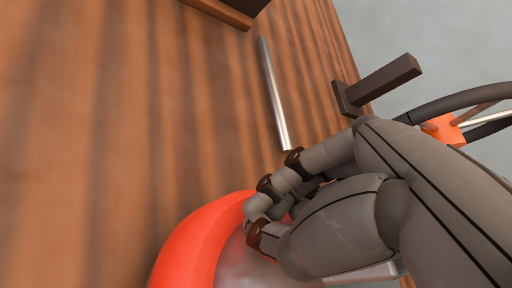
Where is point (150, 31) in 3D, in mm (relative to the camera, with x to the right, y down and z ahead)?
(-106, -113, 290)

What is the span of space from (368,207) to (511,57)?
8.622 ft

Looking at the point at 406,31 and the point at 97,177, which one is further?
the point at 406,31

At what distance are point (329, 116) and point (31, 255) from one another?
1.338ft

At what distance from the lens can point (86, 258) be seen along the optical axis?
0.181 m

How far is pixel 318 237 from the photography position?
84 millimetres

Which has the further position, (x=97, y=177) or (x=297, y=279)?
(x=97, y=177)

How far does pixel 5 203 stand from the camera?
16.6cm

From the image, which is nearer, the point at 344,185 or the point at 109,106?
the point at 344,185

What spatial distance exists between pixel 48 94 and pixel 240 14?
260mm

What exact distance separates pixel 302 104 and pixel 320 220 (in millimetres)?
357

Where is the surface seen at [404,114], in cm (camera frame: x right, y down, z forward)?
(17.8, -3.5, 34.4)

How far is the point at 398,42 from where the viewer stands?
256.5 centimetres

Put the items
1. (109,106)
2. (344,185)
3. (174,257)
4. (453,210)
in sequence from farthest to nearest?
(109,106) > (174,257) > (344,185) > (453,210)

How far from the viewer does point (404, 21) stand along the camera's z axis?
254.6cm

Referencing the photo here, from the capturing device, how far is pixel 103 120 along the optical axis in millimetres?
223

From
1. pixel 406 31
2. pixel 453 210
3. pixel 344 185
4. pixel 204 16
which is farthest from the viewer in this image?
pixel 406 31

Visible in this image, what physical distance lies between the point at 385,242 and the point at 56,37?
0.264 meters

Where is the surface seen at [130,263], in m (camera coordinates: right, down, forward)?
(-0.085, 0.081, 0.196)

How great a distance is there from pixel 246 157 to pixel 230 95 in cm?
7.6

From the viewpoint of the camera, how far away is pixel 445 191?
6.5 centimetres

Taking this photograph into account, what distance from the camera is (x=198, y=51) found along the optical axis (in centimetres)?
32.5

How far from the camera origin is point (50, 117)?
199 mm
